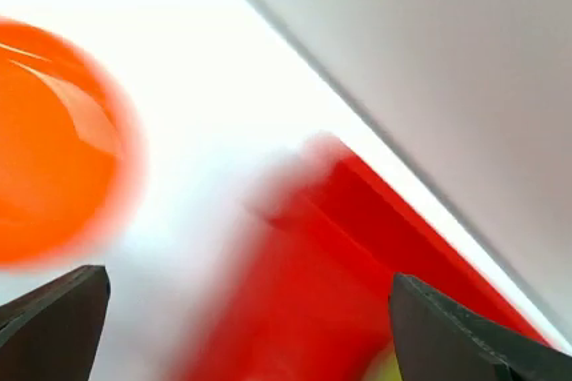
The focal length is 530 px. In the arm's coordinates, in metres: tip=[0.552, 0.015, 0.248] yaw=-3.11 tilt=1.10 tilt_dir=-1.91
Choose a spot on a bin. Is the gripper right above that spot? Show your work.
Bin: pixel (292, 367)
Going straight down, the gripper lands at: (53, 275)
Gap right in the picture ~ 0.192 m
Gap up in the picture ~ -0.075 m
Picture right, in the arm's axes = (cos(yaw), sin(yaw)) = (cos(-3.11), sin(-3.11)) = (-1.000, -0.032)
Picture up, in the arm's axes = (-sin(yaw), cos(yaw)) = (0.032, -1.000)
Move = gap right * picture right + gap up * picture up = 0.192 * (-1.000, -0.032) + (-0.075) * (0.032, -1.000) = (-0.194, 0.069) m
New position = tip + move = (0.552, 0.015) + (-0.194, 0.069) = (0.358, 0.084) m
Distance to move = sqrt((-0.194)**2 + 0.069**2) = 0.206 m
Lined up (within 0.02 m)? 0.206 >= 0.02, so no
